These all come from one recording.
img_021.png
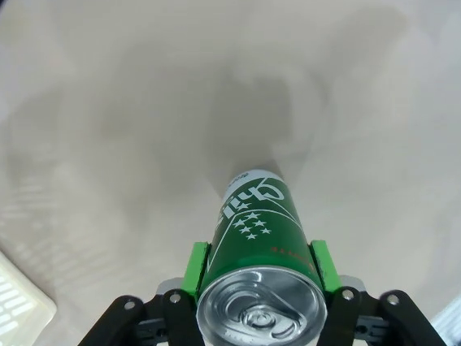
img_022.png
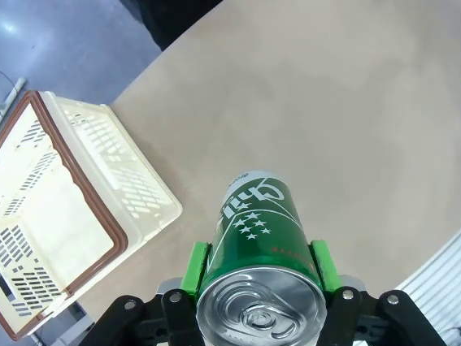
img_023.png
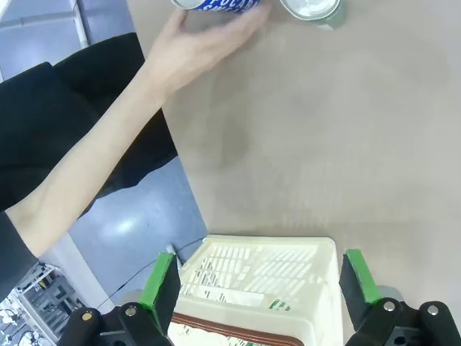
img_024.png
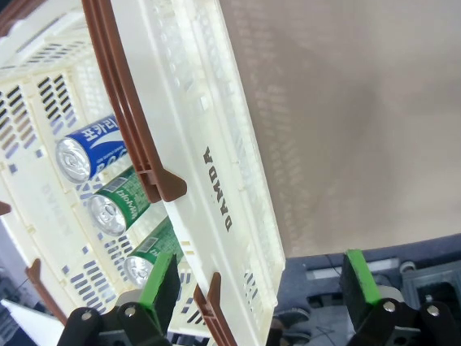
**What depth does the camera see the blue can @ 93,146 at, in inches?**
Approximately 10.5 inches.

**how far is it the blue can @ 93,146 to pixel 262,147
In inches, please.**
7.4 inches or so.

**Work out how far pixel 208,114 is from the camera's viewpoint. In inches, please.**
Pixel 208,114 sits about 9.0 inches away.

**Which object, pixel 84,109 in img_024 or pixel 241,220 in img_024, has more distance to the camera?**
Pixel 84,109 in img_024 is deeper.

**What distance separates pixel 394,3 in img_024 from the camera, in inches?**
Depth: 9.3 inches.

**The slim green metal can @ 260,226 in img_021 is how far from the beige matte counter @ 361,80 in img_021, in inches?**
~6.1 inches

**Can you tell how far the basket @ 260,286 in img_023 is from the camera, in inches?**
About 15.5 inches from the camera.

